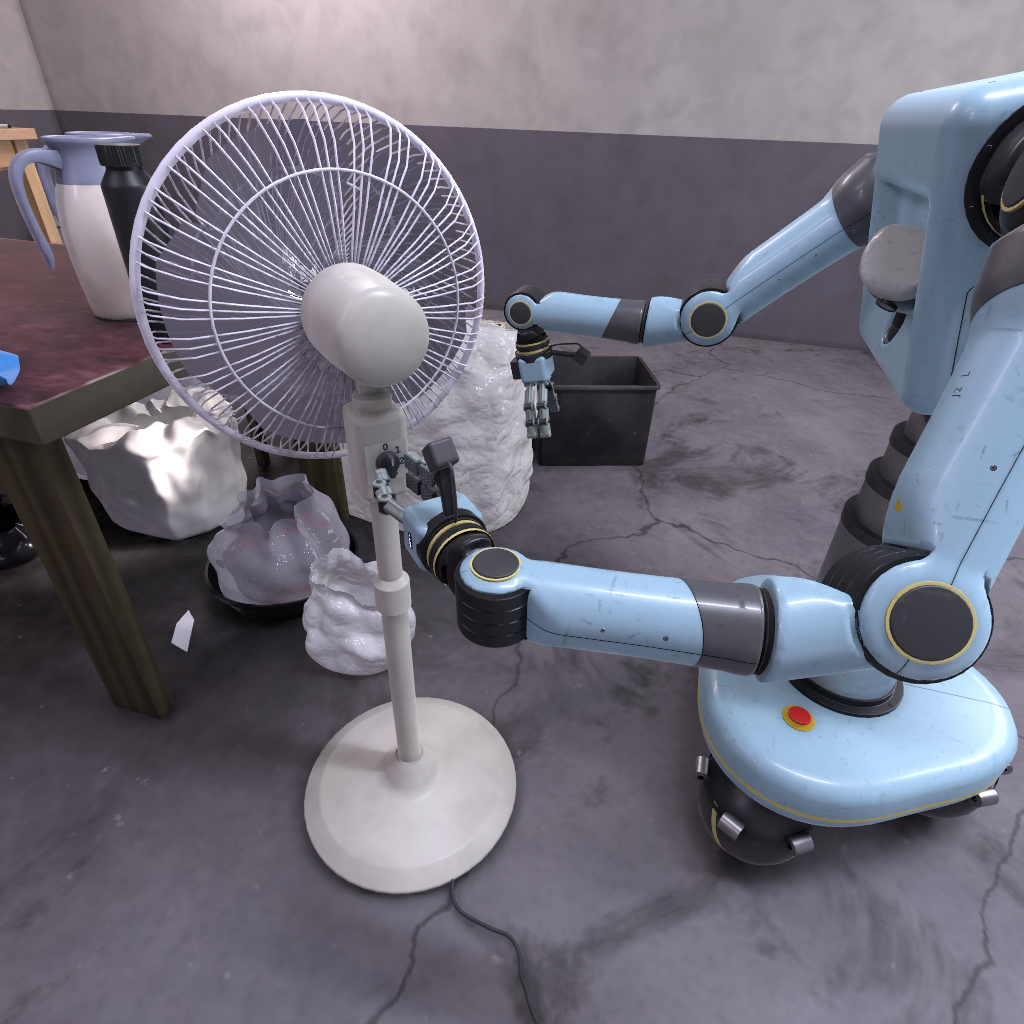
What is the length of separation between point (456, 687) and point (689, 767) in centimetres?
49.3

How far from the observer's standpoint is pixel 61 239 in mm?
3822

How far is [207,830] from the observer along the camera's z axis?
3.381 feet

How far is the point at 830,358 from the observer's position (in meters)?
3.171

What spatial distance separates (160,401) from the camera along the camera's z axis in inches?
67.83

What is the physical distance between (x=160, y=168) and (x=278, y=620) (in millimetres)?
1073

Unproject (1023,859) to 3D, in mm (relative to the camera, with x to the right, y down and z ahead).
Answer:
(869, 590, 1029)

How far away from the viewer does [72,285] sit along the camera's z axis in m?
1.280

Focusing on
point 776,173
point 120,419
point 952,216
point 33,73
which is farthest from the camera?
point 33,73

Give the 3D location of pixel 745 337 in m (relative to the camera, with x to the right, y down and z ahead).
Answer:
(1.320, -0.986, 3.425)

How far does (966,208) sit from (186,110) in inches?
175.80

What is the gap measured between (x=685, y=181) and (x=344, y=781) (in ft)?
10.535

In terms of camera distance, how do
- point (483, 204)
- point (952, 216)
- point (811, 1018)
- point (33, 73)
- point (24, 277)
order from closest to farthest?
point (952, 216), point (811, 1018), point (24, 277), point (483, 204), point (33, 73)

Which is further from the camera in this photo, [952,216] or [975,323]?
[952,216]

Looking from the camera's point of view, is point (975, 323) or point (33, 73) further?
point (33, 73)

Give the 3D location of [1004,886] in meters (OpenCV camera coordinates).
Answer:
(0.806, 0.613, 0.992)

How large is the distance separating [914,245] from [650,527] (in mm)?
1218

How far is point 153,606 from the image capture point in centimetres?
148.0

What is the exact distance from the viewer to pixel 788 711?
0.943 meters

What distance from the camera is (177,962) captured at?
0.872 meters

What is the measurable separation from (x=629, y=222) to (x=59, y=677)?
3.200m

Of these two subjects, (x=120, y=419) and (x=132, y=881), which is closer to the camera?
(x=132, y=881)

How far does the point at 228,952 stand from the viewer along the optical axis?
34.80 inches
